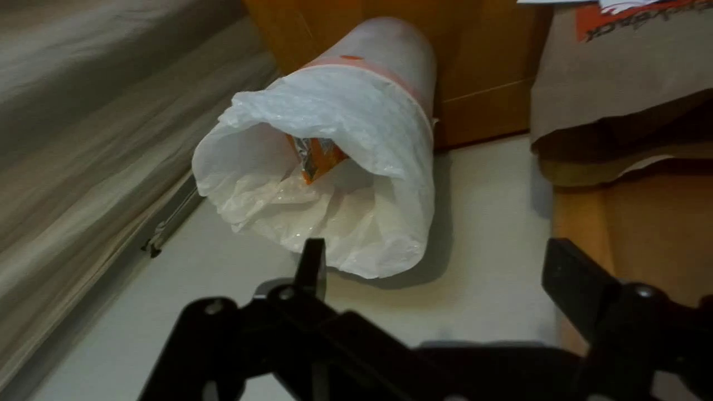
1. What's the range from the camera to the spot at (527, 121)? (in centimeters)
around 63.2 centimeters
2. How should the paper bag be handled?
Gently, so it doesn't tear.
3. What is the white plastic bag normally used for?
It is normally used to line a bin and hold trash.
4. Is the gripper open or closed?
The gripper is open.
